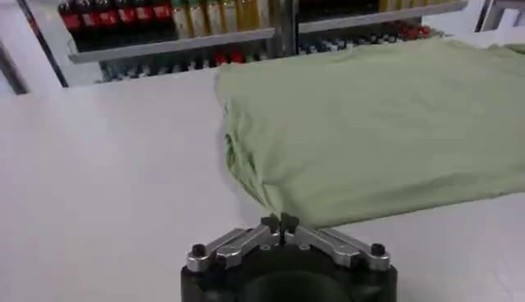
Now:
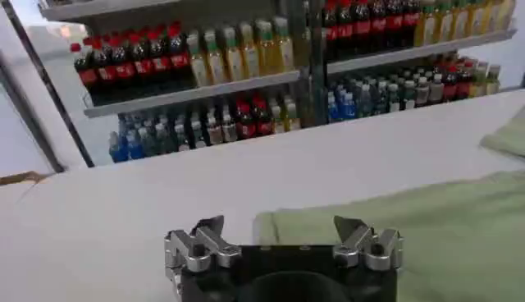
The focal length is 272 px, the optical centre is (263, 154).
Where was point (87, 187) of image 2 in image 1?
[91, 95]
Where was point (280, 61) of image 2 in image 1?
[257, 18]
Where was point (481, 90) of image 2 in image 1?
hidden
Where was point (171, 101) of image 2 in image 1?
[153, 51]
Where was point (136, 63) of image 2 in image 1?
[120, 11]
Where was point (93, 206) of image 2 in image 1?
[99, 104]
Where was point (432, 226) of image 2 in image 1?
[335, 107]
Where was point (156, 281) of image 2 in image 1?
[152, 135]
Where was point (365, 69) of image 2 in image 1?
[334, 31]
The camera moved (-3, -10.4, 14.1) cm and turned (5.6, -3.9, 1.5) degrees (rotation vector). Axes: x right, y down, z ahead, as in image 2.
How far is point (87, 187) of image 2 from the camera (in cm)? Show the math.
In image 1: (91, 95)
Lens distortion: small
Corrected for the turn = (91, 95) rotated by (-5.6, 3.9, -1.5) degrees = (117, 128)
Disparity in y = 128 - 187 = -59 px
Pixels from centre = 128 - 154 = -26 px
Depth = (focal length * move down - pixels from centre * move ahead) / disparity = (272 * (-10.4) - (-26) * 14.1) / (-59) = (-2828.8 - (-366.6)) / (-59) = -2462.2 / (-59) = 41.7 cm
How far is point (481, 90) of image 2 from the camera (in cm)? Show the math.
In image 1: hidden, so can't triangulate
Depth ~ 128.2 cm
